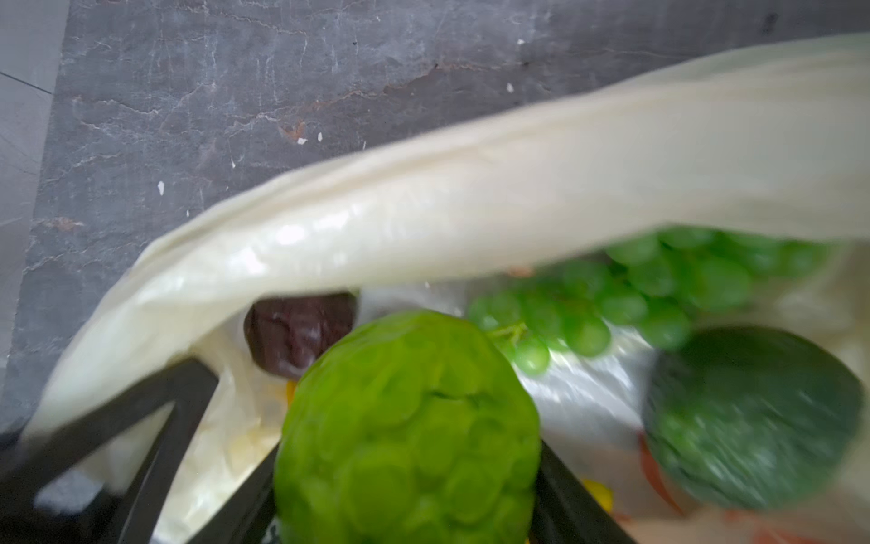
Compared with the bumpy green fruit seen at column 408, row 434, does the dark green avocado need the focus ring turned more toward infinity?
=> yes
Camera's view: is leftward or rightward the way to push the dark green avocado so it ends up touching the bumpy green fruit seen at column 408, row 434?
=> leftward
If the grapes seen at column 632, row 295 were packed so it is in the same image column as the bumpy green fruit seen at column 408, row 434, would that mean pushing it right?
=> no
Compared with the left side of the image, does the right side show less or more of the grapes seen at column 632, row 295?
=> more
If this photo were rotated 180 degrees, would the dark green avocado end up right of centre?
=> no
A scanner reads this picture one horizontal line at a time, beginning with the bottom line. Which of the dark green avocado or the grapes seen at column 632, row 295 does it reach first?
=> the dark green avocado
